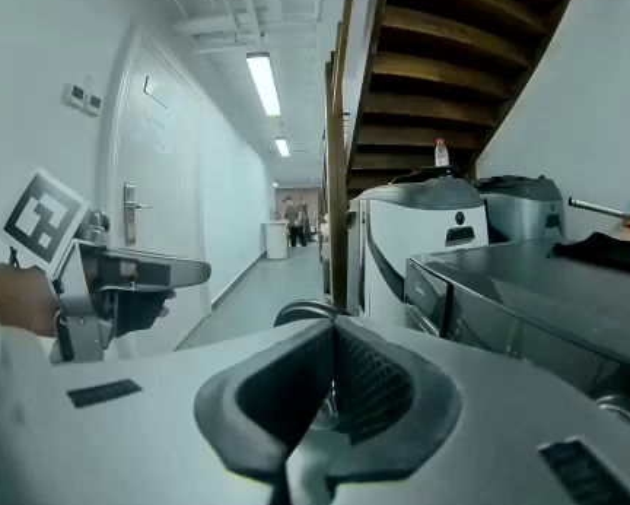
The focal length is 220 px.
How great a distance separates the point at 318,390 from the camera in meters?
0.11

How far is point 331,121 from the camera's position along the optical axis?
1.65 meters

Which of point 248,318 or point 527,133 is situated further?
point 248,318

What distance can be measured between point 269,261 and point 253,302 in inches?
66.49

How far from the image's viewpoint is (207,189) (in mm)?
2062

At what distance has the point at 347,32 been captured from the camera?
39.78 inches

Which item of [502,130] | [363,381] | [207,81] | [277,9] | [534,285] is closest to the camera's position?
[363,381]

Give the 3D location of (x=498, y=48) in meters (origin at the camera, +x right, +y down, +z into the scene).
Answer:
(1.128, -1.206, 0.713)

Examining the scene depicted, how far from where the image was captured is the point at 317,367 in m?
0.10

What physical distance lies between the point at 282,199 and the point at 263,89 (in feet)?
7.86

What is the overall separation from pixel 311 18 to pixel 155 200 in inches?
66.47

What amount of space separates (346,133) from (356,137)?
13.69 inches

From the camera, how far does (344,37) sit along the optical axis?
41.06 inches

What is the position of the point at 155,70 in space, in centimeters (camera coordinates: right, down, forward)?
(-108.7, -110.1, 96.5)

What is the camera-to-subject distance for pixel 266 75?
5.282 feet

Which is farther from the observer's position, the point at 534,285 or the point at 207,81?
the point at 207,81

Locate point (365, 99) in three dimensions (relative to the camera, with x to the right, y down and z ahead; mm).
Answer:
(303, -937, 1128)

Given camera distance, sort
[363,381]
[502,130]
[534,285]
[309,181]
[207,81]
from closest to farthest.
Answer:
[363,381]
[534,285]
[502,130]
[207,81]
[309,181]

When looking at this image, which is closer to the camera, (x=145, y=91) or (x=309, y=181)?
(x=145, y=91)

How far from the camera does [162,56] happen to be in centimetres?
97.1

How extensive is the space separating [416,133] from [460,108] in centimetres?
39.4

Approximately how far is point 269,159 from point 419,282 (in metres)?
4.09

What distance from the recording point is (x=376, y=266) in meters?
0.93
